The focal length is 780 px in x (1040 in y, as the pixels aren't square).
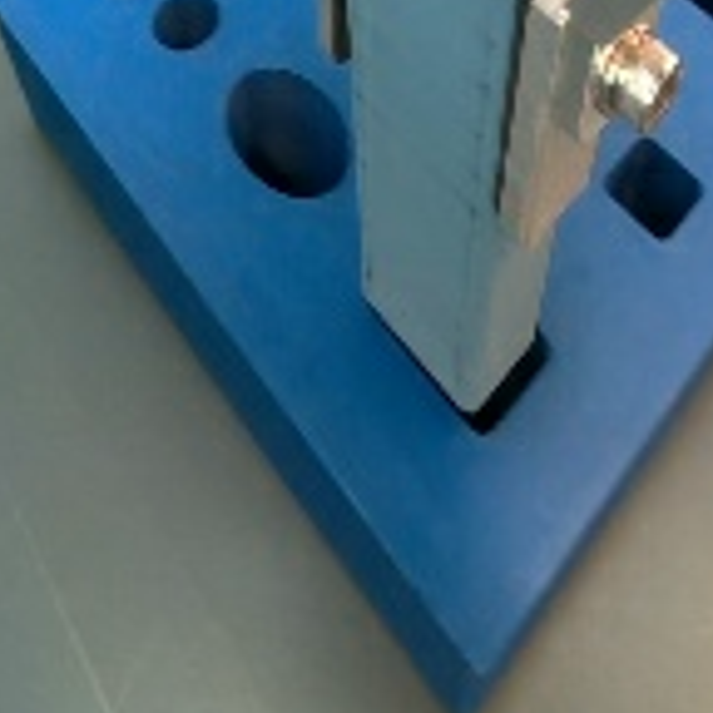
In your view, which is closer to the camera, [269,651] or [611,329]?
[611,329]

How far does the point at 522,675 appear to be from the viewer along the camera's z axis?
0.703 ft

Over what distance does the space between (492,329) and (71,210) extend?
17.9 centimetres

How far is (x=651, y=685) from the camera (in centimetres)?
21.2

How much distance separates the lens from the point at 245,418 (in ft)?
0.781

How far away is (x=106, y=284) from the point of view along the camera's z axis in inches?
10.53

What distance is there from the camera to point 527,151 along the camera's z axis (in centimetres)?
12.1

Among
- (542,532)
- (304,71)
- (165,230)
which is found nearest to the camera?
(542,532)

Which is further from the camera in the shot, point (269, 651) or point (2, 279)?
point (2, 279)

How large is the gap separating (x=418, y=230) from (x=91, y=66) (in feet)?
0.433

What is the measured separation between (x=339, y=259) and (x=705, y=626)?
12.8 cm

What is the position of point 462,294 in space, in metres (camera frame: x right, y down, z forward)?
(0.022, -0.010, 0.161)

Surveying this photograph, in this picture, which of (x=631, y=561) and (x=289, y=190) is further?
(x=289, y=190)

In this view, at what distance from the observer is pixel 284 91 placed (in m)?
0.243

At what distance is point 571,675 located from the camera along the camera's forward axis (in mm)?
214

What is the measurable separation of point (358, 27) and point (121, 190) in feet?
0.366

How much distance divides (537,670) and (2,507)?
15.9 centimetres

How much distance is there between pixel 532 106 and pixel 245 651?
14.8cm

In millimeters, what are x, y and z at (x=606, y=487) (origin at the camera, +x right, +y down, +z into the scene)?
(59, 23, 183)

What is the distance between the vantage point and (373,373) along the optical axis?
0.643 ft

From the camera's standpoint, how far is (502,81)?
0.389 feet

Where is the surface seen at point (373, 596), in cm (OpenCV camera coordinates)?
(0.5, 4.8, 21.5)

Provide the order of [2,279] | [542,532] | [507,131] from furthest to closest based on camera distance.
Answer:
[2,279], [542,532], [507,131]
